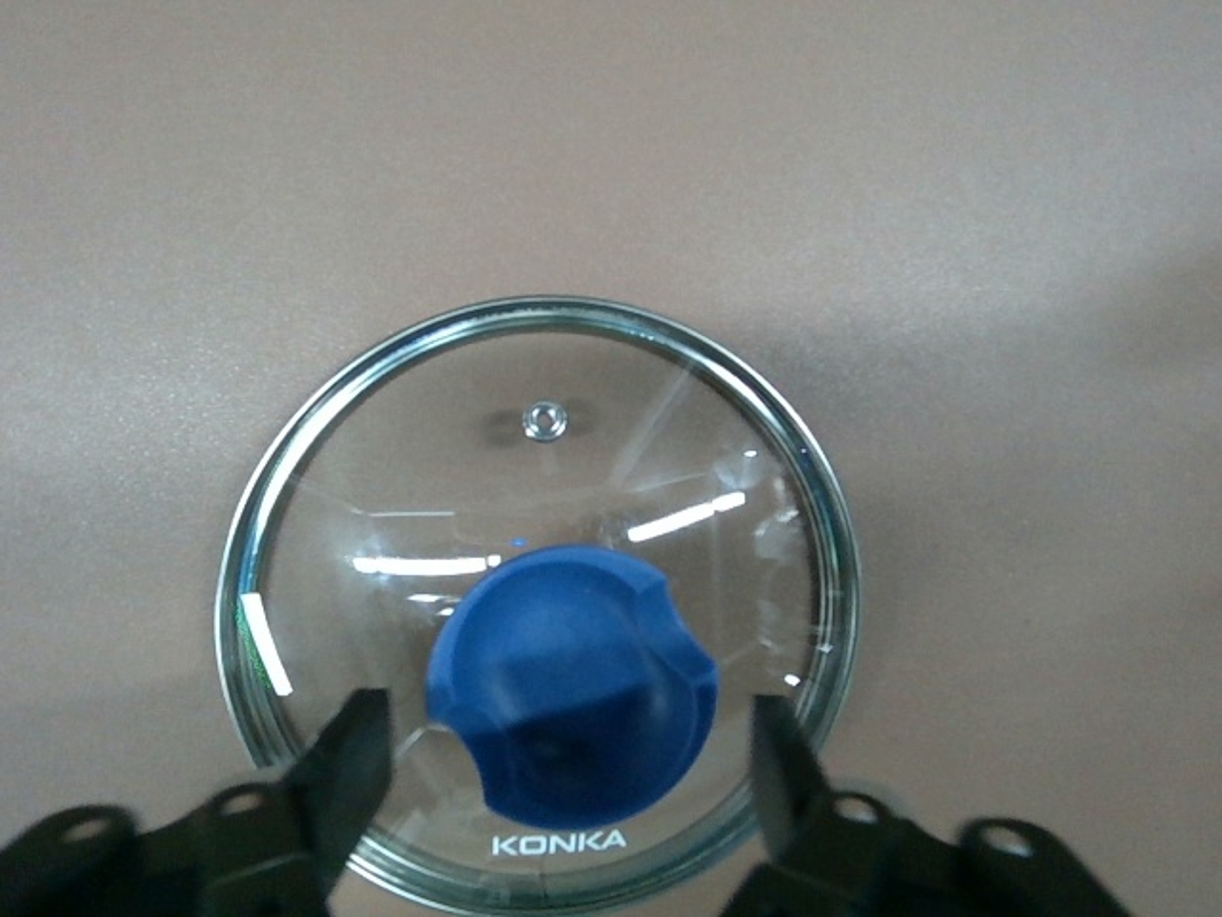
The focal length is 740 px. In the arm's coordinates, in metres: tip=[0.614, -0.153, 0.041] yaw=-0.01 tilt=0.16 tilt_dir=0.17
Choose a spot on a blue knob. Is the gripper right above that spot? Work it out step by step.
Blue knob: pixel (575, 652)
Where the gripper would land: (570, 746)
Gap right in the picture ≈ 0.001 m
Gap up in the picture ≈ 0.023 m
Picture right, in the arm's axes = (cos(yaw), sin(yaw)) = (cos(-0.01), sin(-0.01)) = (1.000, -0.010)
Picture up, in the arm's axes = (-sin(yaw), cos(yaw)) = (0.010, 1.000)
Move = gap right * picture right + gap up * picture up = 0.001 * (1.000, -0.010) + 0.023 * (0.010, 1.000) = (0.001, 0.023) m
Goal = tip + move = (0.614, -0.153) + (0.001, 0.023) = (0.615, -0.130) m
Length of the move = sqrt(0.001^2 + 0.023^2) = 0.023 m
Lined up (within 0.02 m)? 0.023 >= 0.02, so no
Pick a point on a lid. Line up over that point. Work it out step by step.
Lid: pixel (556, 480)
Where the gripper would land: (570, 746)
Gap right in the picture ≈ 0.001 m
Gap up in the picture ≈ 0.056 m
Picture right, in the arm's axes = (cos(yaw), sin(yaw)) = (cos(-0.01), sin(-0.01)) = (1.000, -0.010)
Picture up, in the arm's axes = (-sin(yaw), cos(yaw)) = (0.010, 1.000)
Move = gap right * picture right + gap up * picture up = 0.001 * (1.000, -0.010) + 0.056 * (0.010, 1.000) = (0.002, 0.056) m
Goal = tip + move = (0.614, -0.153) + (0.002, 0.056) = (0.616, -0.097) m
Length of the move = sqrt(0.002^2 + 0.056^2) = 0.056 m
Already lined up (within 0.02 m)? 0.056 >= 0.02, so no
